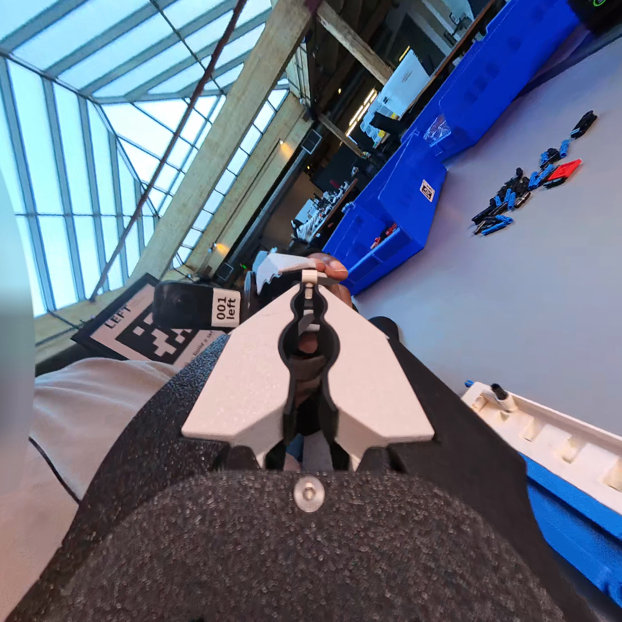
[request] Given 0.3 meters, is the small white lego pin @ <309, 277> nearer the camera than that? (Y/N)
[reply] Y
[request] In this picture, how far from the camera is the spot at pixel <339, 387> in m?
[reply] roughly 0.08 meters
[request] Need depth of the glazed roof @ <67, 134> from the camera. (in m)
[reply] roughly 4.44 meters
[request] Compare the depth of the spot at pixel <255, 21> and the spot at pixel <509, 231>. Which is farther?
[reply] the spot at pixel <255, 21>
